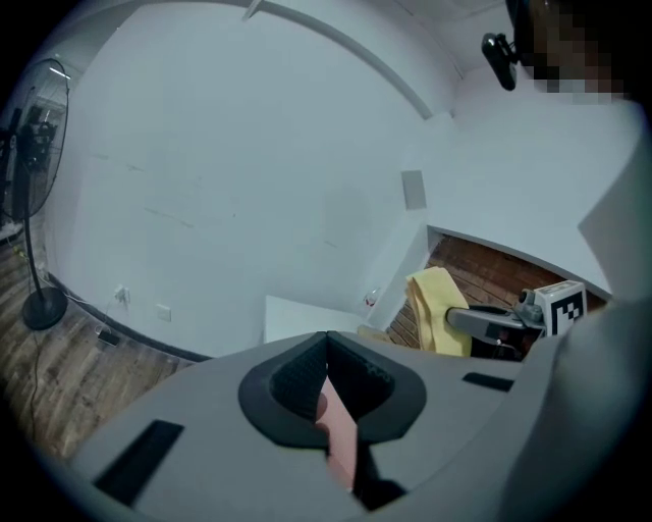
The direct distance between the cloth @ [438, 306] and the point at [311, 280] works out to 67.5 centimetres.
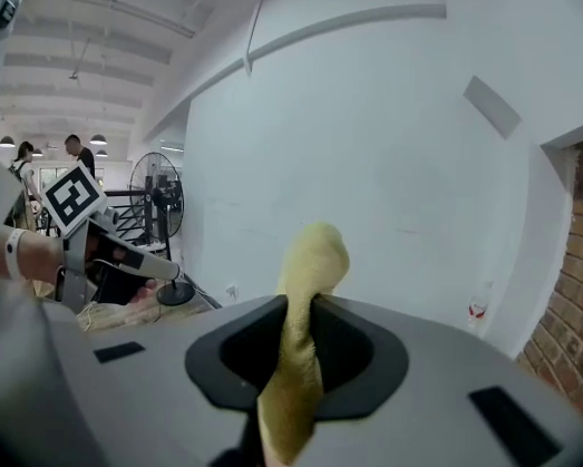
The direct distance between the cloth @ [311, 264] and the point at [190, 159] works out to 191.3 centimetres.
